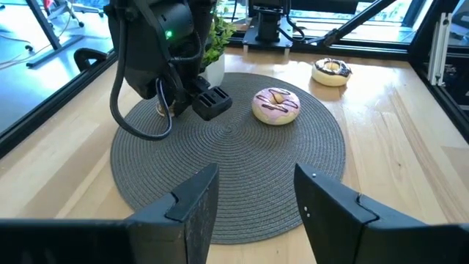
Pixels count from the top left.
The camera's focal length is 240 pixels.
In this image, is the donut located at column 275, row 102 narrower than 6 in?

yes

How far away from the viewer does the donut located at column 275, row 102 sit? No need to be exact. Use a full sentence.

The distance between the lens and the donut located at column 275, row 102 is 16 in.

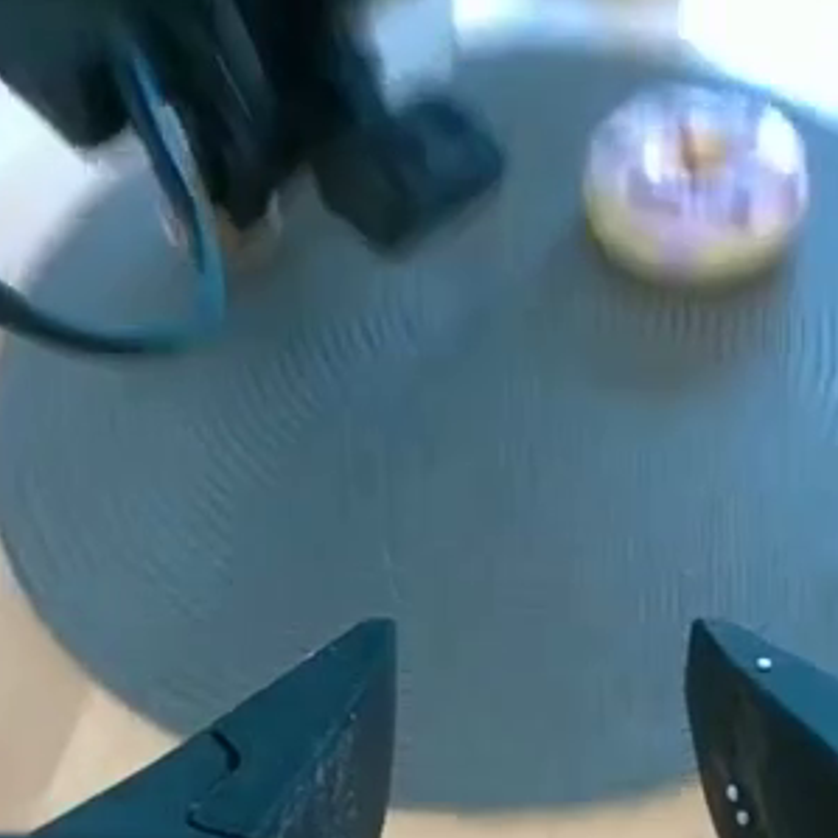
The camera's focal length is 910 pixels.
How far away from the viewer does the donut located at column 696, row 149 sit? No need to be exact. Use a full sentence.

The distance between the lens and the donut located at column 696, row 149 is 13 in.

